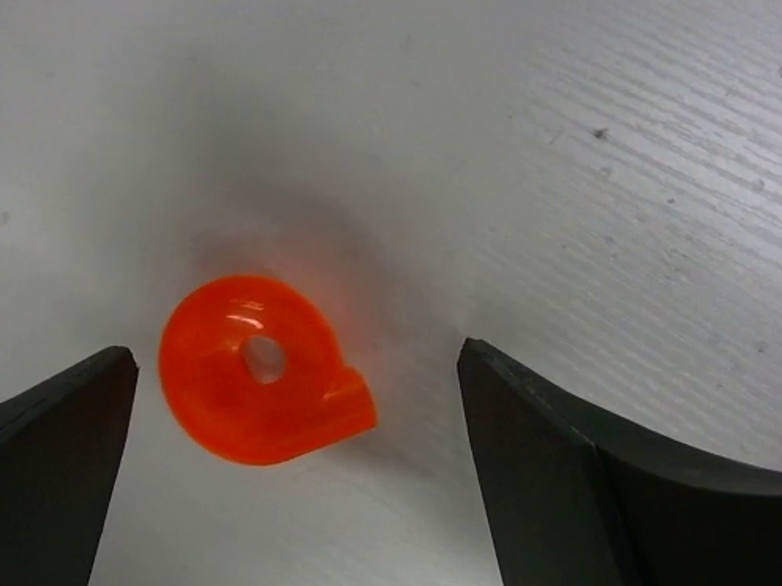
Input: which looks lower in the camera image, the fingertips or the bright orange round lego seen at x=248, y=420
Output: the bright orange round lego seen at x=248, y=420
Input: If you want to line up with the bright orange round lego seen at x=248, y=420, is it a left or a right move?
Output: left
